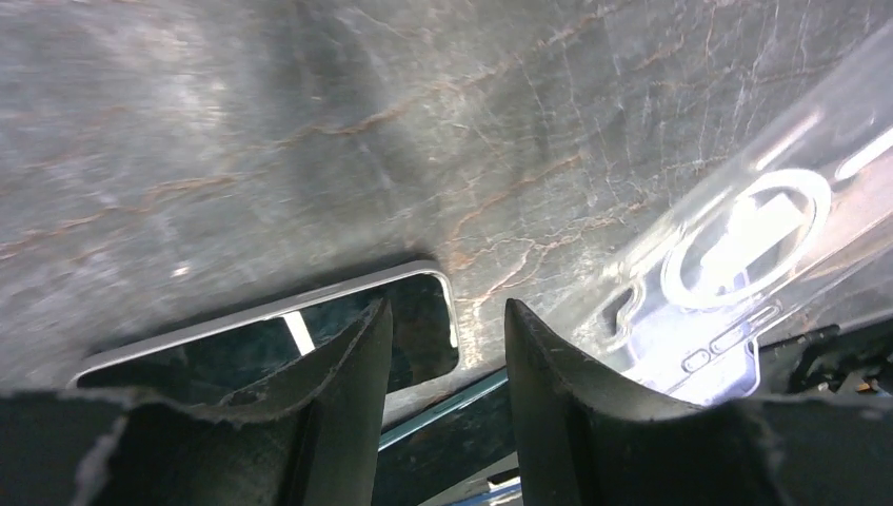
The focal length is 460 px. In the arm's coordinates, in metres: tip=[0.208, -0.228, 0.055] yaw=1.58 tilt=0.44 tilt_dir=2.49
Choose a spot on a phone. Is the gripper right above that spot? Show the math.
Phone: at (202, 361)
Spot straight below the gripper: (417, 244)
Error right in the picture ≈ -0.089 m
Error up in the picture ≈ -0.033 m
Picture right, in the arm's axes = (cos(yaw), sin(yaw)) = (cos(1.58), sin(1.58)) = (-0.009, 1.000)
Picture up, in the arm's axes = (-sin(yaw), cos(yaw)) = (-1.000, -0.009)
Move = error right × picture right + error up × picture up = -0.089 × (-0.009, 1.000) + (-0.033) × (-1.000, -0.009) = (0.034, -0.089) m
New position = tip + move = (0.208, -0.228) + (0.034, -0.089) = (0.242, -0.317) m
Distance to move = √(0.034² + (-0.089)²) = 0.095 m
Lined up (within 0.02 m)? 0.095 ≥ 0.02, so no
